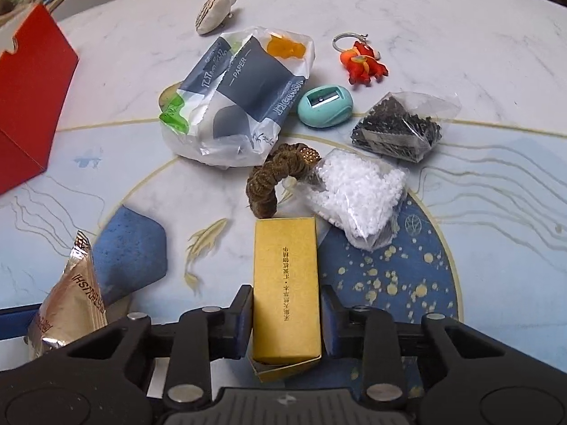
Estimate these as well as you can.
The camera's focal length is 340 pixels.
- Determine whether the yellow box at (287, 336) is wider than 1 cm. Reply YES or NO.
- YES
- How far away does the red box at (18, 102) sit from the point where this was shot (cm)? Roughly is fine.
- 24 cm
- From where this photo was taken, how far away is the yellow box at (287, 336) (cm)? Roughly is fine.
- 13 cm
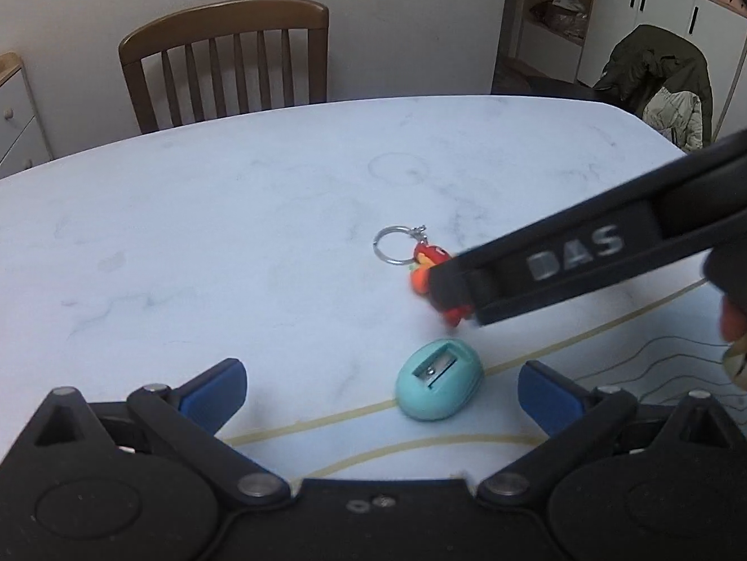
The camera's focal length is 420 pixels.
- Determine whether the small teal egg-shaped gadget at (442, 375) is wider than 2 cm. Reply YES or NO.
- YES
- How far away does the small teal egg-shaped gadget at (442, 375) sit from the point where this was shot (cm)? Roughly is fine.
- 17 cm
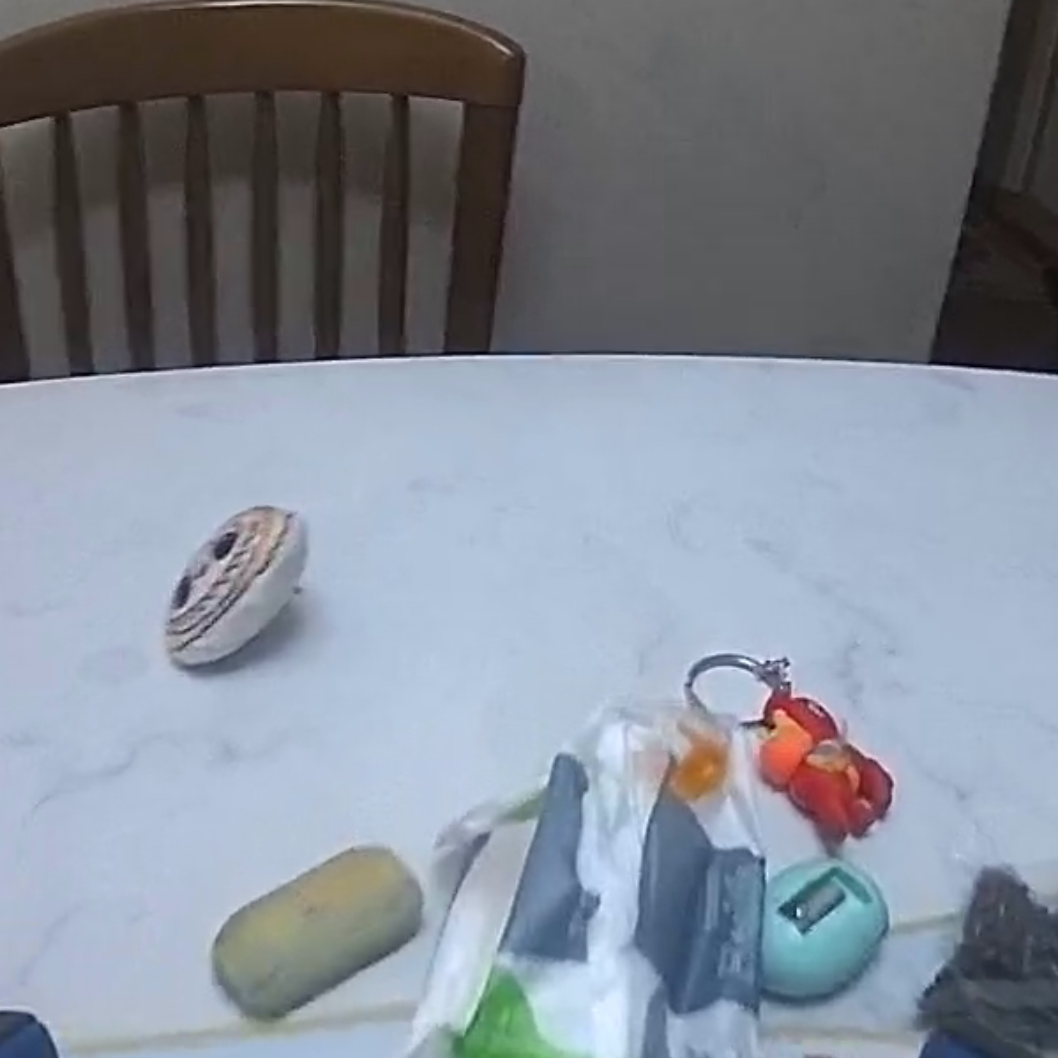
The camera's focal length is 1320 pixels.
- How far away does the clutter at (341, 915) sit from the point where this was shot (cm)? Roughly is fine.
- 30 cm
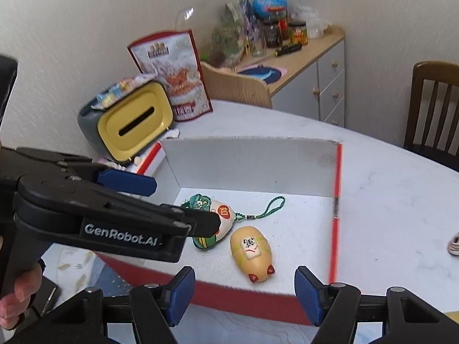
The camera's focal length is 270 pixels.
- How far away does the yellow sausage-shaped toy at (250, 249) sit from the point where this was shot (cm)? Roughly is fine.
- 33 cm
